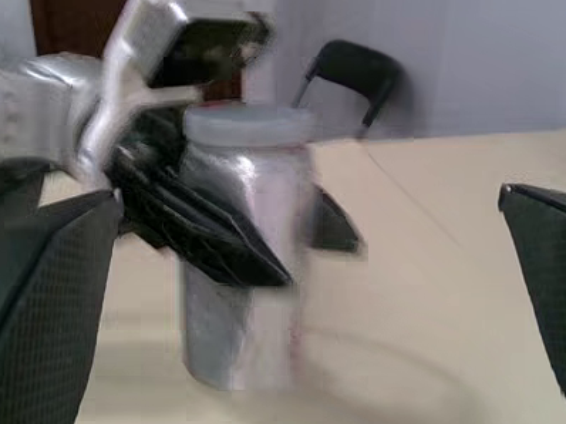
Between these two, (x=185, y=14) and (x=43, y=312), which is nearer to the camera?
(x=43, y=312)

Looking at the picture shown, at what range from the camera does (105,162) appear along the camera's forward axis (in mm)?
233

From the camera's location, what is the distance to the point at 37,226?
0.253 feet

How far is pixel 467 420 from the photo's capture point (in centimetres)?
36.2

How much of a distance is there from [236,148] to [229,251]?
0.04m

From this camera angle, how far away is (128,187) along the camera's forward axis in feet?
0.75

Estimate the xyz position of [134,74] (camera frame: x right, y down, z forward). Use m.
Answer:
(-0.059, -0.055, 0.219)

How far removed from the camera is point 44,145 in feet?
0.87

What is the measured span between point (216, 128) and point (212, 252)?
0.153 feet

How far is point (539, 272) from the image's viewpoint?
0.09 m

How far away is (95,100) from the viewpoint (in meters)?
0.25

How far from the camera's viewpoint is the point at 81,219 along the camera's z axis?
0.08 m

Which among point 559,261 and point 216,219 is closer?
point 559,261

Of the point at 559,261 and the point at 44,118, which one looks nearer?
the point at 559,261

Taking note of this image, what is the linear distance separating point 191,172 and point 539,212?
0.480 feet

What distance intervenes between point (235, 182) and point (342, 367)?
235 mm

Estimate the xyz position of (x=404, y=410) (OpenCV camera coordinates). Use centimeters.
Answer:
(7.7, 12.4, 36.8)
